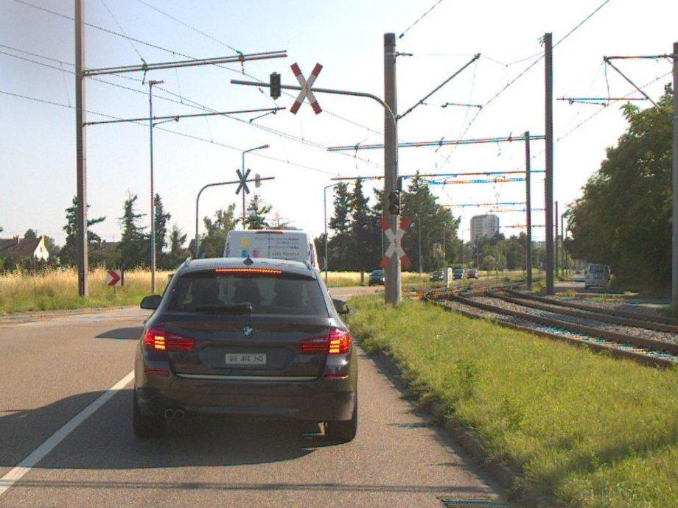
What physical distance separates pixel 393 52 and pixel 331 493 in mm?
26967

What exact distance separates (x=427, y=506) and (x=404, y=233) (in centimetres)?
2305

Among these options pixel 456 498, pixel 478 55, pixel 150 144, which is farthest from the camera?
pixel 150 144

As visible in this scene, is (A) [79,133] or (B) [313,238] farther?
(A) [79,133]

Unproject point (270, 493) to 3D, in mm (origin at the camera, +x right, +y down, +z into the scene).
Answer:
(-441, 1469, 7639)

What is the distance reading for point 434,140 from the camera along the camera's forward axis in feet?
202

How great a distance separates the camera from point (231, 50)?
1476 inches

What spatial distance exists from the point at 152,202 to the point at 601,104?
21598 millimetres

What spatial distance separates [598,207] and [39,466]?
5966 centimetres

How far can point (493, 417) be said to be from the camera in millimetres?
9965

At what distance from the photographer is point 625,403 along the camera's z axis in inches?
384

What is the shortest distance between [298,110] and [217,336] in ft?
71.0

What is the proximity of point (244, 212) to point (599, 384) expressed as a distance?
6408 cm

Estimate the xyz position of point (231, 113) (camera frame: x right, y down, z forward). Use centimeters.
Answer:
(-337, -422, 3725)

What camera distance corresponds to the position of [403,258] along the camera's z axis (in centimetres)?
3028

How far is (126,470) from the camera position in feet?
27.4

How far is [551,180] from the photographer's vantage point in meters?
60.4

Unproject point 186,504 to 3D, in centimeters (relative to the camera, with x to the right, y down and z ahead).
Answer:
(-94, 148, 731)

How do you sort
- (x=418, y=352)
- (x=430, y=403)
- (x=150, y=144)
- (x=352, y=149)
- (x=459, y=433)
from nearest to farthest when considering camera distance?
(x=459, y=433) → (x=430, y=403) → (x=418, y=352) → (x=150, y=144) → (x=352, y=149)

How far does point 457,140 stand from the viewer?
61275 millimetres

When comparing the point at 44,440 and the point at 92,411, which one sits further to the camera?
the point at 92,411

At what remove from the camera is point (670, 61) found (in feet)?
113

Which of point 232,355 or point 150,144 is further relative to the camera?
point 150,144
